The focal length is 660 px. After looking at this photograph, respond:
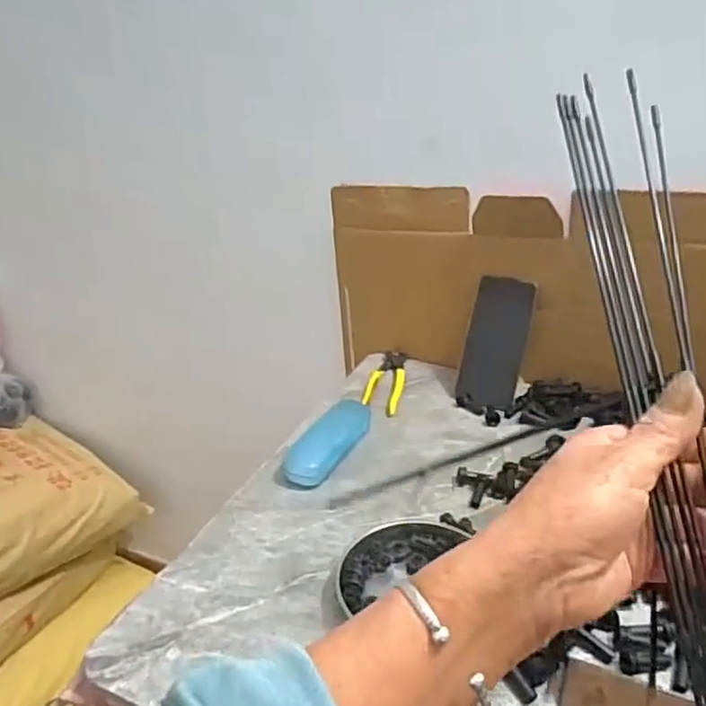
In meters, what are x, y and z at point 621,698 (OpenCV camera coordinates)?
(0.193, 0.248, 0.473)

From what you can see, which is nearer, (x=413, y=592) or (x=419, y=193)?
(x=413, y=592)

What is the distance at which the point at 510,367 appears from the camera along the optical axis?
0.869 meters

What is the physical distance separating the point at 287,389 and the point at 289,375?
3.9 cm

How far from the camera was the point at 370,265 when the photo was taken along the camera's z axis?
3.221 feet

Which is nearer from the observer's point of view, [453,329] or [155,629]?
[155,629]

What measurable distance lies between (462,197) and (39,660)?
1146 mm

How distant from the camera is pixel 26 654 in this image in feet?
4.013

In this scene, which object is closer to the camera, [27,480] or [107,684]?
[107,684]

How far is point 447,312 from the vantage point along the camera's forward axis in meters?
0.961

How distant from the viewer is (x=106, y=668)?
50.7 centimetres

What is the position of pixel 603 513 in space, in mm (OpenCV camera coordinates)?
(103, 66, 271)

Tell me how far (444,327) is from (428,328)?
0.024 metres

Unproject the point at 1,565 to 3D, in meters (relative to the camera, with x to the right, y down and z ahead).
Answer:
(-0.595, 0.359, 1.113)

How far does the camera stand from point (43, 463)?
1.286m

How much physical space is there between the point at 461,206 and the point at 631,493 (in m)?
0.673

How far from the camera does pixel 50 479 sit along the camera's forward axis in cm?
125.0

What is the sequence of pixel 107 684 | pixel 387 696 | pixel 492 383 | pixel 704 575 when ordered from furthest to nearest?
pixel 492 383
pixel 107 684
pixel 704 575
pixel 387 696

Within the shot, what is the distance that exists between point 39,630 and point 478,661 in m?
1.243

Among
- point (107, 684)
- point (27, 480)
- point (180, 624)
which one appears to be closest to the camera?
point (107, 684)

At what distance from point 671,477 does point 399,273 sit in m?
0.691

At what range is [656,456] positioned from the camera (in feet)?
0.950

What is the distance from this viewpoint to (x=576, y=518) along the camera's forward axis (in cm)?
27.0
